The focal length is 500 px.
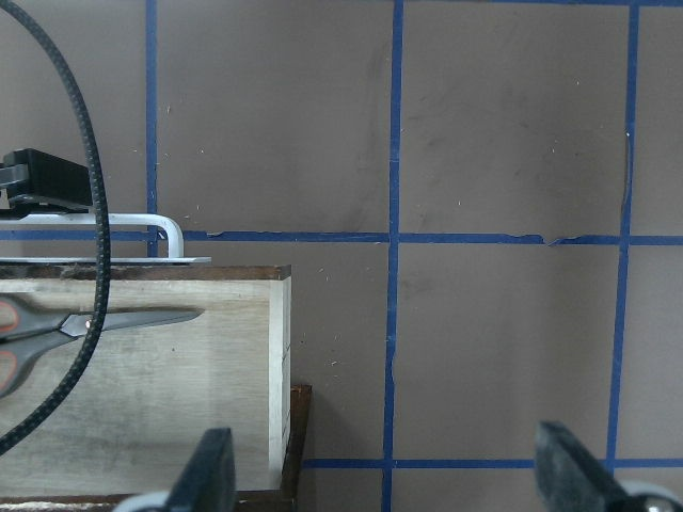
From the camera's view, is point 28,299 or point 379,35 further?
point 379,35

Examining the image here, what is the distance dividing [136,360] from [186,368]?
3.9cm

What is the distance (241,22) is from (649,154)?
42.7cm

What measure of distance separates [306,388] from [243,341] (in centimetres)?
15.5

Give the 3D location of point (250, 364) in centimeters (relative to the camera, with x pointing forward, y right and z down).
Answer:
(38.3, -7.1, 8.2)

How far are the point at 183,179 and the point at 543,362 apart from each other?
41.4 cm

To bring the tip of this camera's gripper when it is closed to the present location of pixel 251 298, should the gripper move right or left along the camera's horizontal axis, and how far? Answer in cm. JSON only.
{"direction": "left", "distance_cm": 8.1}

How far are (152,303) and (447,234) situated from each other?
288mm

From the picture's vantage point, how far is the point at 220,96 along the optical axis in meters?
0.487

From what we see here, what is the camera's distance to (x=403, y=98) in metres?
0.491

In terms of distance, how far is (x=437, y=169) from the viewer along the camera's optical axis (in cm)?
49.8

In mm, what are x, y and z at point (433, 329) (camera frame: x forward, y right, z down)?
(512, 94, 74)

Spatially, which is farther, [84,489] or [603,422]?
[603,422]

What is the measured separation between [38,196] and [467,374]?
415 millimetres

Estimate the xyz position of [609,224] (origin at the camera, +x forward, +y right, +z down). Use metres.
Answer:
(0.506, 0.273, -0.034)

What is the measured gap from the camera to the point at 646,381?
52.1 centimetres

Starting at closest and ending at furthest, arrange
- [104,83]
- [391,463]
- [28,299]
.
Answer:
[28,299] < [104,83] < [391,463]

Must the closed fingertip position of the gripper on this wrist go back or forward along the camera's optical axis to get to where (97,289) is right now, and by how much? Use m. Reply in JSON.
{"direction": "forward", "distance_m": 0.138}

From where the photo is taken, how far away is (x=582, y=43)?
0.489 m

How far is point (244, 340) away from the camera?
38.2cm

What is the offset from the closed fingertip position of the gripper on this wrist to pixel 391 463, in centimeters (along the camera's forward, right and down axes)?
(36.3, 3.9, 16.0)

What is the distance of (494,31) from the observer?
48.7 cm

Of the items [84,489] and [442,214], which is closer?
[84,489]

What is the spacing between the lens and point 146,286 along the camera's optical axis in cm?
37.5

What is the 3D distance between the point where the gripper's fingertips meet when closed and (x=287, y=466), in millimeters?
215

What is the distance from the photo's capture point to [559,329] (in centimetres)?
51.5

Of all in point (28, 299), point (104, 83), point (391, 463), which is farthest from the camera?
point (391, 463)
